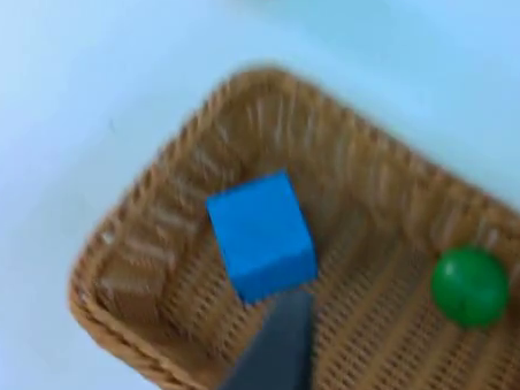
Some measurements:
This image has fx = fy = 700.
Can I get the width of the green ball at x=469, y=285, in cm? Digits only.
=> 4.3
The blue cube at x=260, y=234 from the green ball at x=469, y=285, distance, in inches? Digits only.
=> 4.7
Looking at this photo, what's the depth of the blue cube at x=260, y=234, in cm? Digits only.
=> 39.0
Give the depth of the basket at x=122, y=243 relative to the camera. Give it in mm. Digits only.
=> 401
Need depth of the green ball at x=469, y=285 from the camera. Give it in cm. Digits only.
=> 39.2
